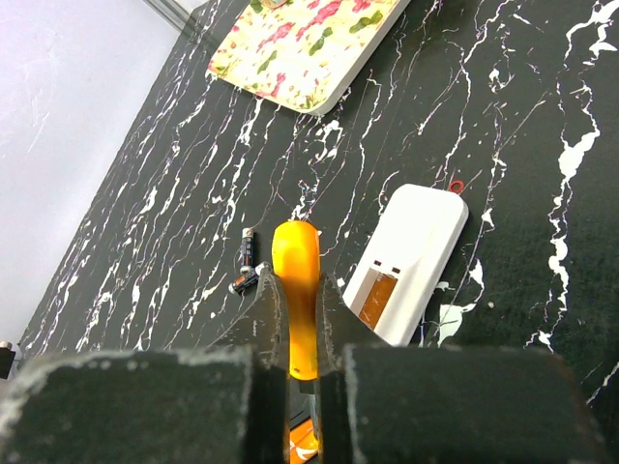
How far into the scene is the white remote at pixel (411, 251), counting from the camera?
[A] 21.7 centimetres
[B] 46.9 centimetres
[A] 21.7 centimetres
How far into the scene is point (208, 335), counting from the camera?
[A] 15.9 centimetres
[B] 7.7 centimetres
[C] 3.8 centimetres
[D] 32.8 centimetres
[D] 32.8 centimetres
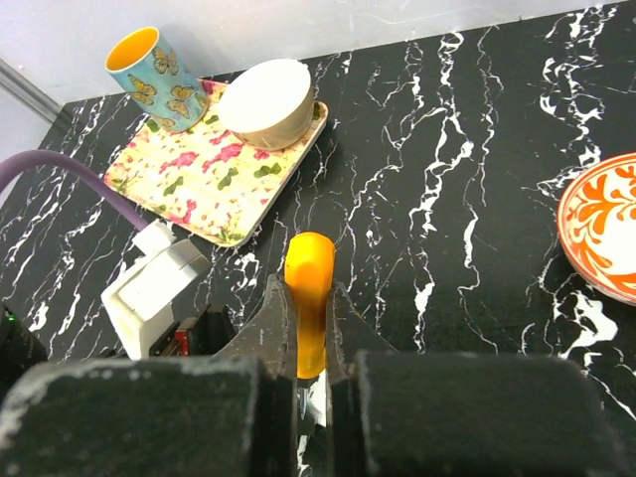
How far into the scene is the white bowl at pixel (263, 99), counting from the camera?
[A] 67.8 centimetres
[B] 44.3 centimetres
[B] 44.3 centimetres
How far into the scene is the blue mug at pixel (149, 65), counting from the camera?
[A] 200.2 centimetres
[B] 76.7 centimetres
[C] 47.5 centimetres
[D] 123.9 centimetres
[C] 47.5 centimetres
